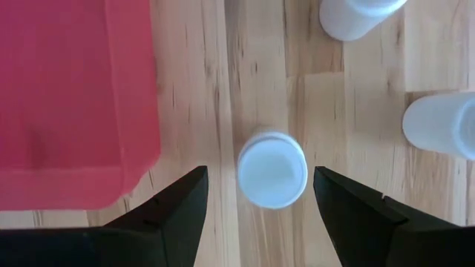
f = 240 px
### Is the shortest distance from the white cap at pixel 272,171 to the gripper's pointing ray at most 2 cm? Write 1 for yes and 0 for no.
1

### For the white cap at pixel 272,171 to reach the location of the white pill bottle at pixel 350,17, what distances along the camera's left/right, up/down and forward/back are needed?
right: 4.9 cm; up: 8.8 cm; forward: 2.0 cm

